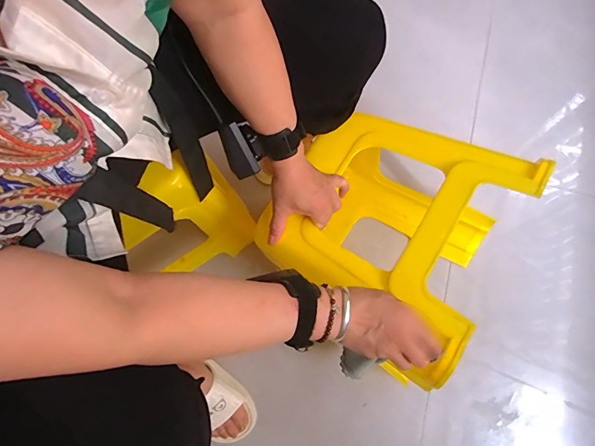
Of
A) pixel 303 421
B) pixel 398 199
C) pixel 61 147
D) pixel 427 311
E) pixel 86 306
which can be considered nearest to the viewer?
pixel 61 147

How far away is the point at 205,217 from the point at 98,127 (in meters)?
0.366

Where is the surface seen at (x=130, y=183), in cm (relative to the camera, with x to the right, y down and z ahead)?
(-16.8, -4.0, 39.1)

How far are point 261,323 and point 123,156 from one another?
0.203 m

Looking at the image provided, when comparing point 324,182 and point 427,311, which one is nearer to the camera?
point 427,311

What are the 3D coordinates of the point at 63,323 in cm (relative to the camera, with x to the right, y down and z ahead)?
(-13.8, 5.9, 23.1)

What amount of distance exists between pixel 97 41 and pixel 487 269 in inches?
29.46

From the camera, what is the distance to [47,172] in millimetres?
214

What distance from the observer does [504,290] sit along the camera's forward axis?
0.724 m

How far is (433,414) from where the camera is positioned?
0.666 meters

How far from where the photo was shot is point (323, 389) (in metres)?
0.688

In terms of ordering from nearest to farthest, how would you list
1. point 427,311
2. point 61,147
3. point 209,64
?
point 61,147 → point 209,64 → point 427,311

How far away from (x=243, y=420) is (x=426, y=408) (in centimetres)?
32.8

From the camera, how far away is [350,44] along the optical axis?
1.497 feet

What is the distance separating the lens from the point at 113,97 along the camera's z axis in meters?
0.231

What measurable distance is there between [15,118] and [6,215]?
2.03 inches

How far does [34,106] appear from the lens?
0.660 feet

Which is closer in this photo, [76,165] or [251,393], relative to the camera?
[76,165]

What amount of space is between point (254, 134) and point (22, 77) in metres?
0.264

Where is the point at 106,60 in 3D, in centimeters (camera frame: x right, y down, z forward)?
(-10.7, -9.1, 21.9)

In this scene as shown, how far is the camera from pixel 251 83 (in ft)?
1.257

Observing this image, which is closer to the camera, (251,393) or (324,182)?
(324,182)

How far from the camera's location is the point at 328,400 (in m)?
0.681
